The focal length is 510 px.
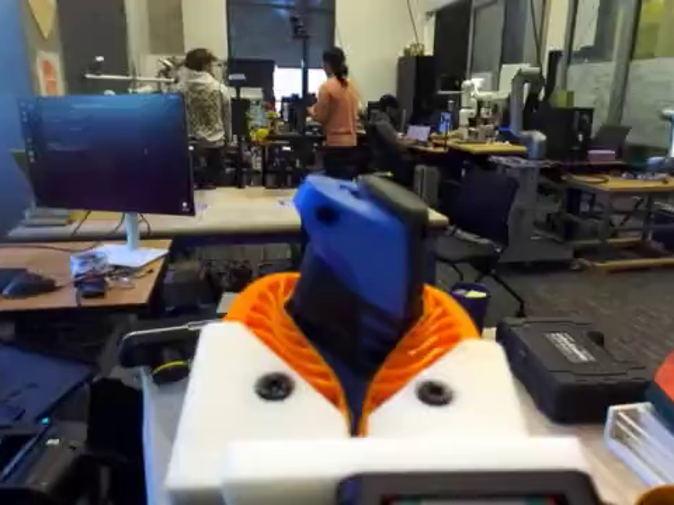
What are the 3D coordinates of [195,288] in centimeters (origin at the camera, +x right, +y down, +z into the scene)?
(-75.1, 19.0, 274.7)

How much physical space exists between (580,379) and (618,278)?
3.92m

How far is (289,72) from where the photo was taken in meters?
6.35

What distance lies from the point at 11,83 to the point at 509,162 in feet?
11.57

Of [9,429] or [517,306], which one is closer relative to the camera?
[9,429]

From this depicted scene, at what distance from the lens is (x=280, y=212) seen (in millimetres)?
2439

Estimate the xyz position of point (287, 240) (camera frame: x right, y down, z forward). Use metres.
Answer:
(-0.217, -0.052, 2.240)

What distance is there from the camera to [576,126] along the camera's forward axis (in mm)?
4420

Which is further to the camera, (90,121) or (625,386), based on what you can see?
(90,121)

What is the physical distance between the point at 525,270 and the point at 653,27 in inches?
122.38

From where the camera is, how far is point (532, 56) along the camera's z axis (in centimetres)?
579.8

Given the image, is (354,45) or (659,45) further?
(354,45)

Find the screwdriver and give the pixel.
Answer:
(361,267)

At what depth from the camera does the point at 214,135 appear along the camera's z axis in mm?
4174

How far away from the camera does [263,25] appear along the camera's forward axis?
20.441ft

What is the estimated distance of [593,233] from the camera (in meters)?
4.63

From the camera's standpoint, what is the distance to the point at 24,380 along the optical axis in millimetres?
779

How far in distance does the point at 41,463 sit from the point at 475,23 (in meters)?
7.14
